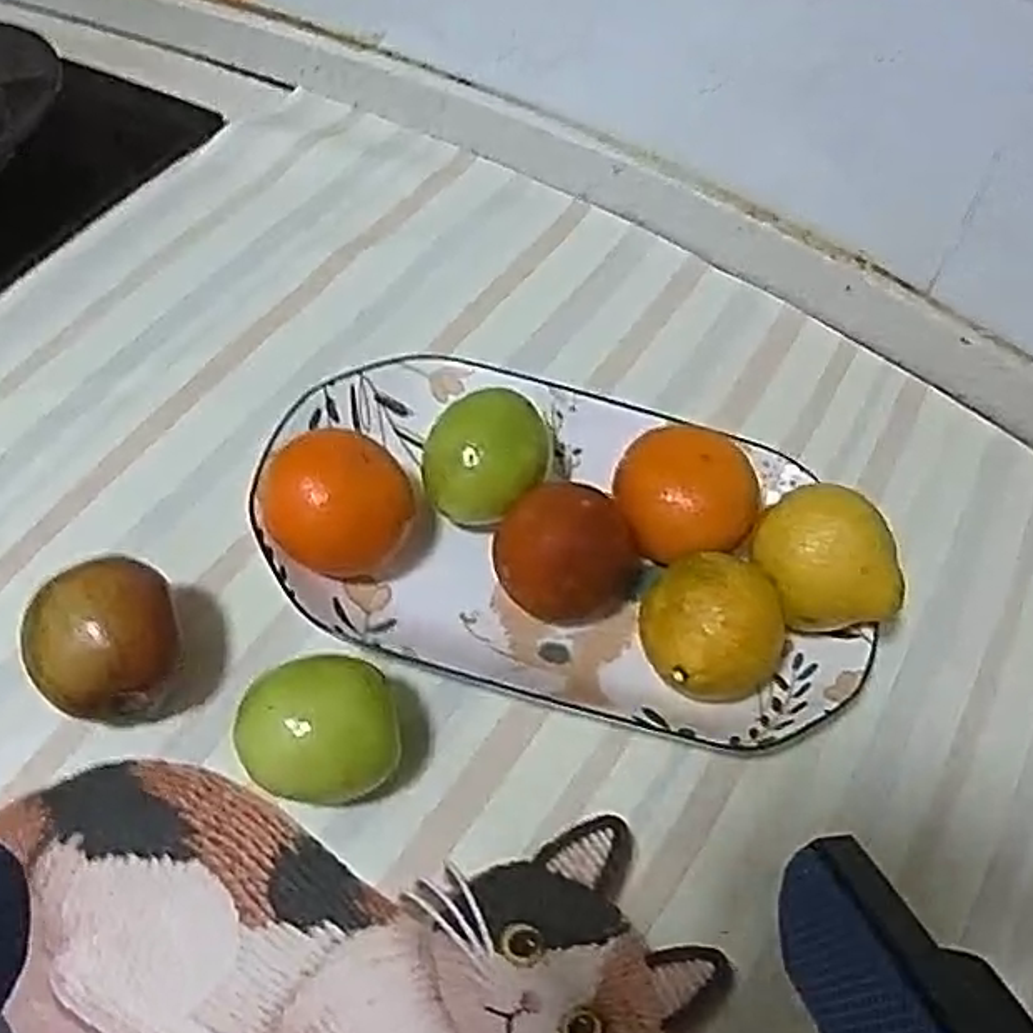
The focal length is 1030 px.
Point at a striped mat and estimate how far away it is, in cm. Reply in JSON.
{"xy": [1027, 693], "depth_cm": 42.6}
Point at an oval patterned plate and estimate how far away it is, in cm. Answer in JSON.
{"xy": [793, 722], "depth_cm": 39.1}
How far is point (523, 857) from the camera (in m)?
0.385
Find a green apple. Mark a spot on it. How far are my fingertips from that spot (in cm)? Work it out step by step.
Where the fingertips would meet: at (398, 825), depth ≈ 13.1 cm
Green apple: at (314, 730), depth ≈ 35.9 cm
Ahead = object depth - fingertip depth = 35.9 - 13.1 = 22.8 cm
Right of the fingertips ≈ -3.0 cm
Down from the fingertips ≈ 2.6 cm
Straight-line distance = √(ahead² + right² + down²) = √(22.8² + (-3.0)² + 2.6²) = 23.1 cm
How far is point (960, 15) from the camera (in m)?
0.380
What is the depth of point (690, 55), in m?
0.490
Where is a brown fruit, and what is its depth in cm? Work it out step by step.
Location: (102, 635)
Opposite edges: (100, 557), (100, 720)
Size in pixels = 720 - 557 = 163 px
Actual size ≈ 6.2 cm
Depth = focal length · actual size / size in pixels = 1030 · 6.2 / 163 = 39.2 cm
